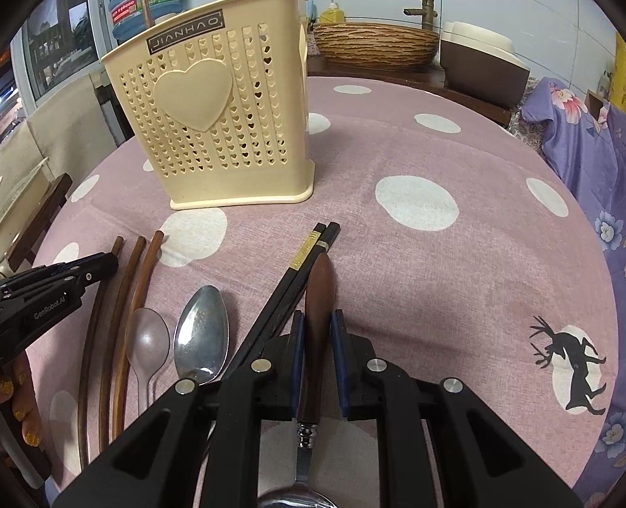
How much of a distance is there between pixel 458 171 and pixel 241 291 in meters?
0.225

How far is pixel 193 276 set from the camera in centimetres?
15.4

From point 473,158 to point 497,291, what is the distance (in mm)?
177

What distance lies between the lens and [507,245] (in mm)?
151

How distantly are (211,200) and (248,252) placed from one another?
0.069 meters

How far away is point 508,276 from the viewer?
135mm

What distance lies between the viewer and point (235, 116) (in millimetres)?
136

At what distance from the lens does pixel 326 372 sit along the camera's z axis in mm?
113

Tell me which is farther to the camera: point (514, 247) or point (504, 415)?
point (514, 247)

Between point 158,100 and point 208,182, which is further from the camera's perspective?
point 208,182

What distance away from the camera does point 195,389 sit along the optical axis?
0.061m

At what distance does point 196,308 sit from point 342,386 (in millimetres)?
89

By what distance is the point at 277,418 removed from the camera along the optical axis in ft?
0.203

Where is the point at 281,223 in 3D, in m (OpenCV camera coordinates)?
(-0.022, -0.022, 0.178)

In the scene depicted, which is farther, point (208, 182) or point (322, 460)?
point (208, 182)

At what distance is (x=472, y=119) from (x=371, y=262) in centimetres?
35.9

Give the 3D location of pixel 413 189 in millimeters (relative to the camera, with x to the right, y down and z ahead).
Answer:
(84, -54, 193)

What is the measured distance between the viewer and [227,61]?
0.104m

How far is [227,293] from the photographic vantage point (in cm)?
14.4

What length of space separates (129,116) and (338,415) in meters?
0.231

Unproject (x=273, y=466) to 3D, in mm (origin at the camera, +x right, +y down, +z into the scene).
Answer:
(-19, 99, 84)

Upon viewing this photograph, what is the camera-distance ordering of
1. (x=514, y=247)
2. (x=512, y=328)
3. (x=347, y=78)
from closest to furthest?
(x=512, y=328)
(x=514, y=247)
(x=347, y=78)

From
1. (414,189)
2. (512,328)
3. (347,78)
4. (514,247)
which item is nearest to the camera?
(512,328)
